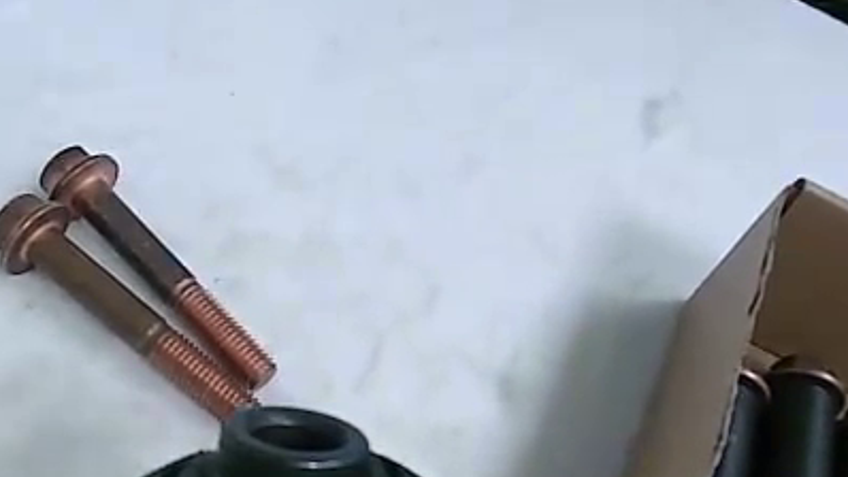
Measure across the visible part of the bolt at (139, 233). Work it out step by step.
Actual span ≈ 7.2 cm
Edge pixels: (56, 154), (269, 356)
Apparent span = √((269 - 56)² + (356 - 154)²) = 294 px
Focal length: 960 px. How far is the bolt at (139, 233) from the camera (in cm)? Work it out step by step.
Depth = focal length · actual span / apparent span = 960 · 7.2 / 294 = 23.5 cm
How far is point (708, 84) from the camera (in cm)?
34.8
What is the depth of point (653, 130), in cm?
32.4
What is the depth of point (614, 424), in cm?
24.4
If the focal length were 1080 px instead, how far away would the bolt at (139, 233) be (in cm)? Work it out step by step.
Depth = focal length · actual span / apparent span = 1080 · 7.2 / 294 = 26.4 cm
